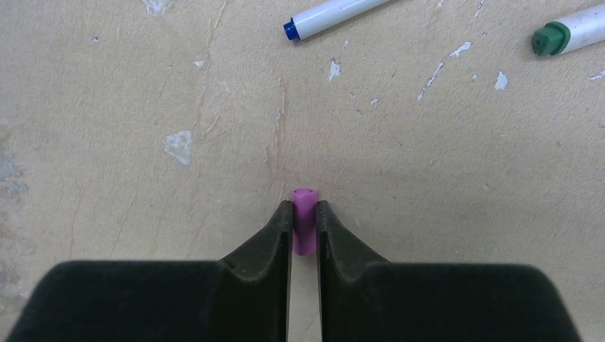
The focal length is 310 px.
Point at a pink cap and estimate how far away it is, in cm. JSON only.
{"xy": [304, 224], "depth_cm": 14.6}
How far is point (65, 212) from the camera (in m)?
0.173
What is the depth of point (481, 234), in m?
0.143
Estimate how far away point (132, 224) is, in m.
0.169
